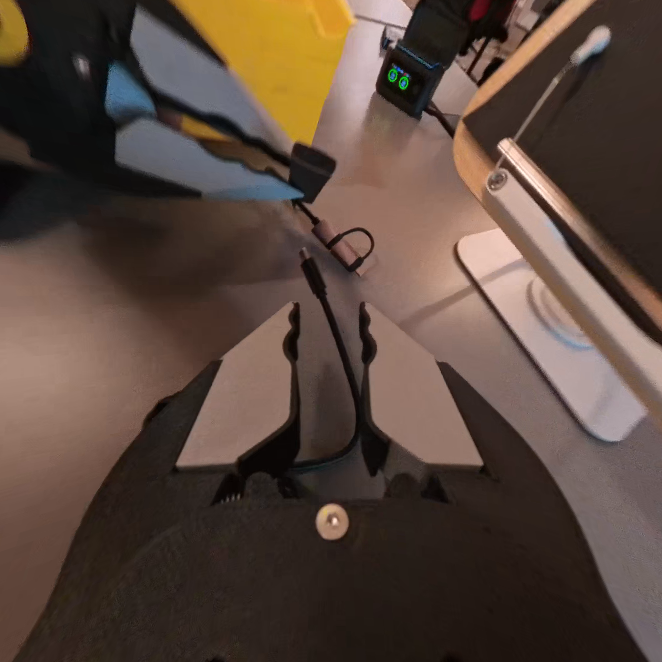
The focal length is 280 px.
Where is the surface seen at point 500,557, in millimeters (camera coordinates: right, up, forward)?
(28, -37, 46)

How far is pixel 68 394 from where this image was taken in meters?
0.15

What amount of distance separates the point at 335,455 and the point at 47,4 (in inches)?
9.63

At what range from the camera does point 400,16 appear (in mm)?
562

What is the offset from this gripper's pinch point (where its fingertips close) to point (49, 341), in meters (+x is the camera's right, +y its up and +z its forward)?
(-0.159, -0.020, 0.004)

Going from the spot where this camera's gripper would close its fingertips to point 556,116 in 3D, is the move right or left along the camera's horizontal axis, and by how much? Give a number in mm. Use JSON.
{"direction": "right", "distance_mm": 146}

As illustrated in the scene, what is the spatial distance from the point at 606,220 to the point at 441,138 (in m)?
0.31

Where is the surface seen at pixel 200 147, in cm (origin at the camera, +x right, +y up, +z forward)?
(-7.0, 9.9, 15.0)

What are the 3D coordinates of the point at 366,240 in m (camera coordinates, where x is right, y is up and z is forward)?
(0.034, 0.085, 0.262)

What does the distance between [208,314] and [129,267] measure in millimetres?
61

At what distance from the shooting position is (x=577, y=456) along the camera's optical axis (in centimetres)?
21.8

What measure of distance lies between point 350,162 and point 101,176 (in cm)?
24.3

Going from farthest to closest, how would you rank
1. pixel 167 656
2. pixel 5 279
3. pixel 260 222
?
pixel 260 222, pixel 5 279, pixel 167 656

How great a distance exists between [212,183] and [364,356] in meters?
0.13

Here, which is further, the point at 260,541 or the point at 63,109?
the point at 63,109

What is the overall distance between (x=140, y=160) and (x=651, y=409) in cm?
31.0

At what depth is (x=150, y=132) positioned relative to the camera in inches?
5.51

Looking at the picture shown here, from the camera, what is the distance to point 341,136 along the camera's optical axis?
12.78 inches

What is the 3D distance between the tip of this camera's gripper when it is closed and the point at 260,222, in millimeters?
128

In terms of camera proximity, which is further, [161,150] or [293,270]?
[293,270]

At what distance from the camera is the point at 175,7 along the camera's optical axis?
0.13 meters

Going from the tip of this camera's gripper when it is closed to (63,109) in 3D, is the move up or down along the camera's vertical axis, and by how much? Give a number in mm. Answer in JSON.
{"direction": "up", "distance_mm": 85}

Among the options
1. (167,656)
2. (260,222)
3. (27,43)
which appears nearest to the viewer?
(167,656)

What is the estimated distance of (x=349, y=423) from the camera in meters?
0.18

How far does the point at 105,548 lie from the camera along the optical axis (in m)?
0.05

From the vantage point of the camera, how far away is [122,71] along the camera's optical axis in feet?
0.46

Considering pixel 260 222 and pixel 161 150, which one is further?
pixel 260 222
